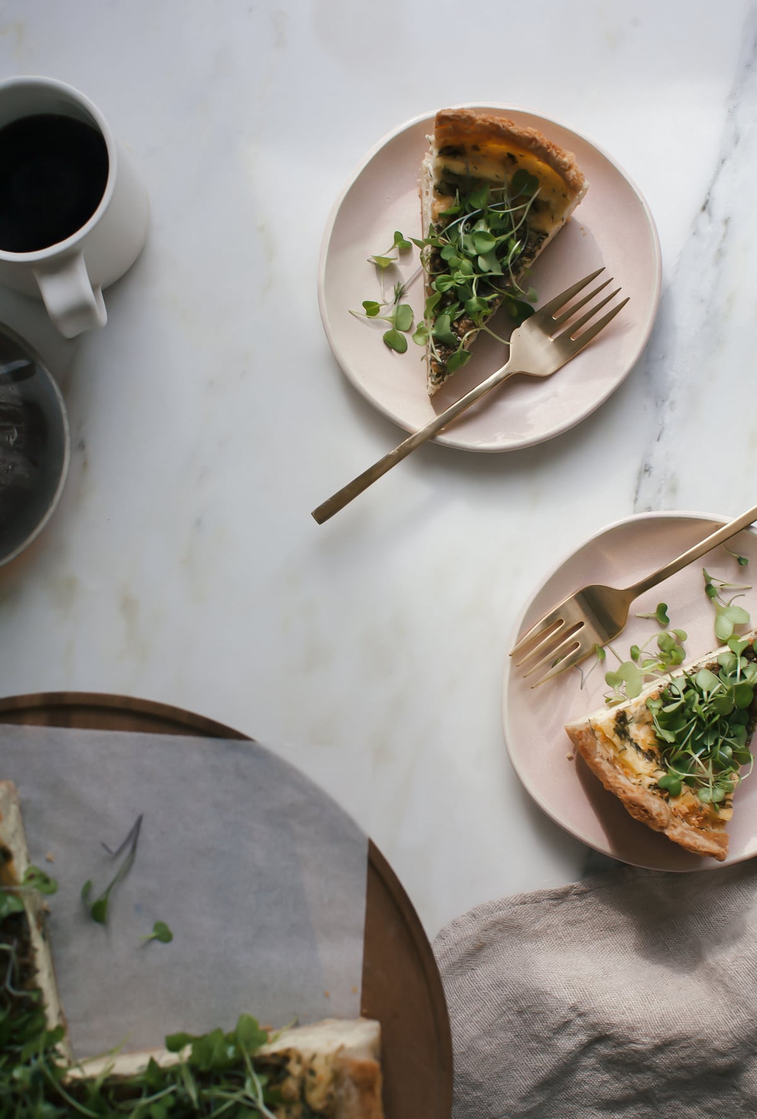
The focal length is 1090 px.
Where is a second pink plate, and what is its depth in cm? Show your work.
Location: (560, 266)
Endpoints: (319, 283), (658, 300)
Size in the image = √((658 − 319)² + (300 − 283)²) = 339 px
Actual size ≈ 18.4 cm
Depth = focal length × actual size ÷ size in the image = 1090 × 18.4 ÷ 339 = 59.2 cm
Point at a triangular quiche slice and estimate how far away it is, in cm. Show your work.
Location: (486, 225)
Endpoints: (432, 393), (512, 122)
Size in the image = √((512 − 432)² + (393 − 122)²) = 283 px
Actual size ≈ 14.9 cm
Depth = focal length × actual size ÷ size in the image = 1090 × 14.9 ÷ 283 = 57.4 cm
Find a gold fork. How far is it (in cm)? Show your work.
Location: (520, 360)
Endpoints: (314, 517), (619, 289)
Size in the image = √((619 − 314)² + (517 − 289)²) = 381 px
Actual size ≈ 20.5 cm
Depth = focal length × actual size ÷ size in the image = 1090 × 20.5 ÷ 381 = 58.6 cm
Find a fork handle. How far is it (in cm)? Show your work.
Location: (408, 445)
Endpoints: (314, 517), (516, 369)
Size in the image = √((516 − 314)² + (517 − 369)²) = 250 px
Actual size ≈ 13.3 cm
Depth = focal length × actual size ÷ size in the image = 1090 × 13.3 ÷ 250 = 58.0 cm
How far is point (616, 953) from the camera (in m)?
0.597
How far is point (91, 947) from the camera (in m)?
0.514
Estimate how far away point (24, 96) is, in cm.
53.1
